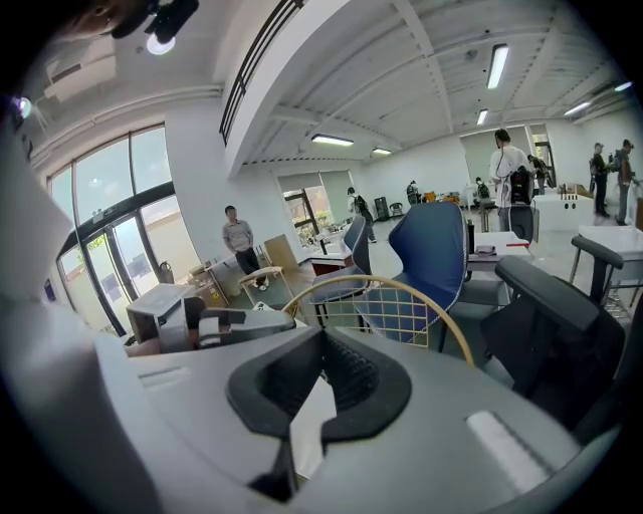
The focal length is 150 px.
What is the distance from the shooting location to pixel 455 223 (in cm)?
47.2

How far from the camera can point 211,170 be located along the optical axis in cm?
250.2

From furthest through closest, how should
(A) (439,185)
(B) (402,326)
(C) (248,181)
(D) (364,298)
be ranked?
(A) (439,185) → (C) (248,181) → (D) (364,298) → (B) (402,326)

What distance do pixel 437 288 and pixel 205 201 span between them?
369.8 centimetres

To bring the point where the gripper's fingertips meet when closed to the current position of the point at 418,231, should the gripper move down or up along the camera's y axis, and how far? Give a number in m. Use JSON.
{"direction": "up", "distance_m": 0.157}

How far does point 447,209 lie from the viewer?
0.501m

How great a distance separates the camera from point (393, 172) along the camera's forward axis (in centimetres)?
468.8

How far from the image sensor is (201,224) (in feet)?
8.230

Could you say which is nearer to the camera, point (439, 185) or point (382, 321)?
point (382, 321)

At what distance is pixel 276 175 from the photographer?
3.460 m

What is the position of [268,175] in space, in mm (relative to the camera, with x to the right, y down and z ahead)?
(-1360, -1907, 3338)

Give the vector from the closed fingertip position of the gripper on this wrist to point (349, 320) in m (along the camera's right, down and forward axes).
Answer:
(0.231, 0.564, 1.206)

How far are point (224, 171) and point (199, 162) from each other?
0.577 metres

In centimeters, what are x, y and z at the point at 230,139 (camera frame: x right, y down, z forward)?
(-160.3, -195.2, 197.8)

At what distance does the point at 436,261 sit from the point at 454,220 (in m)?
0.198

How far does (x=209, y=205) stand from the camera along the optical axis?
8.432 ft

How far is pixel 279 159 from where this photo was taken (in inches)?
132.55

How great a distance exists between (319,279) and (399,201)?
5.130 meters

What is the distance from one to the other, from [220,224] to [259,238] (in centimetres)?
89.1

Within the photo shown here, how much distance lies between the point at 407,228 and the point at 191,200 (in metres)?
3.586

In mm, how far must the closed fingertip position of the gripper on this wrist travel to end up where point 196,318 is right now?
127

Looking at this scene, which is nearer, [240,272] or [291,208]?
[240,272]

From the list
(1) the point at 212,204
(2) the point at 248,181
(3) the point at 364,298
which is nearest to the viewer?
(3) the point at 364,298

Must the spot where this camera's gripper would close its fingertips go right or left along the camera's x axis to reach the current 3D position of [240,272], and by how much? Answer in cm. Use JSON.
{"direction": "left", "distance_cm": 164.6}

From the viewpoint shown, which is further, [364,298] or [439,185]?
[439,185]

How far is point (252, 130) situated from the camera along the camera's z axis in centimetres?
157.0

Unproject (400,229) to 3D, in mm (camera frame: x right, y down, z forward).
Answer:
(391, -124, 733)
